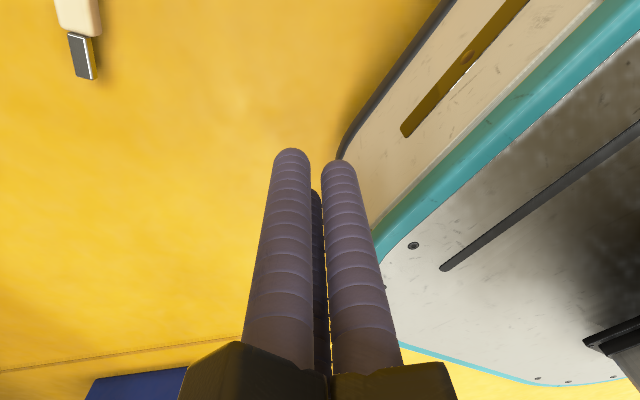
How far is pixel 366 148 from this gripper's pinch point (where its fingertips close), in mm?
165

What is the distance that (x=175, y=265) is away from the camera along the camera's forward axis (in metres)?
0.609

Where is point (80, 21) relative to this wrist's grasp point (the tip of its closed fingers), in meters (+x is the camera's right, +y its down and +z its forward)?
(-0.260, -0.184, 0.171)

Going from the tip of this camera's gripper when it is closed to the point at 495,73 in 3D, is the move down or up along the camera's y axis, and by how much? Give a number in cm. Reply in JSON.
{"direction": "up", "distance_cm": 6.5}

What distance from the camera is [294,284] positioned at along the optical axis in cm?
7.0

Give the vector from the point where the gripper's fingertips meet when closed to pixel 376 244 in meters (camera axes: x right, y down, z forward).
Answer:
(0.046, 0.046, 0.069)

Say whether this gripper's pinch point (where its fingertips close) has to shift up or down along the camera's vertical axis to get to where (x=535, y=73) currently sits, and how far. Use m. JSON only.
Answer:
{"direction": "up", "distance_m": 0.053}

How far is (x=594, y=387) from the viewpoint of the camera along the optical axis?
46.74 inches

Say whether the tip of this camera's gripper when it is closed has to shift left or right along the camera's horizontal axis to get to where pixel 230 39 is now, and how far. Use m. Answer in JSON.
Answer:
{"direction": "left", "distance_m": 0.106}

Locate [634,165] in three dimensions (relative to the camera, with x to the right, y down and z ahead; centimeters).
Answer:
(19.1, -2.1, 17.1)

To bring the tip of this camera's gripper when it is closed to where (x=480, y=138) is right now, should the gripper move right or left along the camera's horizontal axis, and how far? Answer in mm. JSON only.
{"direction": "right", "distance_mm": 96}

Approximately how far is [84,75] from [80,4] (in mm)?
77

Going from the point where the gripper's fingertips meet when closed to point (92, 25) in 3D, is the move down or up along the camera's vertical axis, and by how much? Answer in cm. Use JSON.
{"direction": "up", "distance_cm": 18.3}

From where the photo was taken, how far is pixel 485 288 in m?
0.247

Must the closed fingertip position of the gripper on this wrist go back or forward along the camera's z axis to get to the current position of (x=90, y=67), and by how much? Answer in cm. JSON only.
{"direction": "forward", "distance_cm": 19.9}

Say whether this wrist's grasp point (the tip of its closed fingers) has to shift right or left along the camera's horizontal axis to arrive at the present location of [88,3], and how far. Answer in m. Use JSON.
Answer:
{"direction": "left", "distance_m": 0.246}

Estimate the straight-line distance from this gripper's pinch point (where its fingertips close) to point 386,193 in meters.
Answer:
0.102

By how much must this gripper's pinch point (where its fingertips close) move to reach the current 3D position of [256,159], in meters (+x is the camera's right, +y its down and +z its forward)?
(-0.098, -0.052, 0.314)

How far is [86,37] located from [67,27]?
0.70 inches
